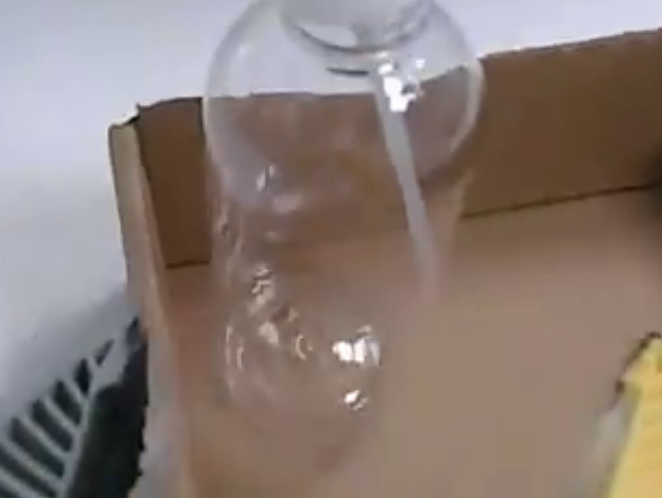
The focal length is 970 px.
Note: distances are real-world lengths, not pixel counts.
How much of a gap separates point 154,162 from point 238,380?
1.94 inches

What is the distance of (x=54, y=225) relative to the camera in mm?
232

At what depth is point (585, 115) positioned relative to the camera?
223mm

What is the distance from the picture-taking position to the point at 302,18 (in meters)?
0.130

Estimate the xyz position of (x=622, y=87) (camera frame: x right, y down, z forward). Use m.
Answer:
(0.062, -0.035, 0.218)

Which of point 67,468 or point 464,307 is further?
point 464,307

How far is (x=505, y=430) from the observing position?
213 mm

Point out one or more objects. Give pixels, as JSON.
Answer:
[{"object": "bottle", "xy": [339, 231]}]

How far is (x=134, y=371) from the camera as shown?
0.380ft

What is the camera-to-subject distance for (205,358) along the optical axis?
216mm

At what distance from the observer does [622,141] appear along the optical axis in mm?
233

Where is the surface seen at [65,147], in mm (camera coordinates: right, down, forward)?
(-69, -26, 246)

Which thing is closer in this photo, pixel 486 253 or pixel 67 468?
pixel 67 468

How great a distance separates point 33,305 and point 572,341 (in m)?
0.121

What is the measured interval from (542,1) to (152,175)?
147mm

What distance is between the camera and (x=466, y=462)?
0.684 ft
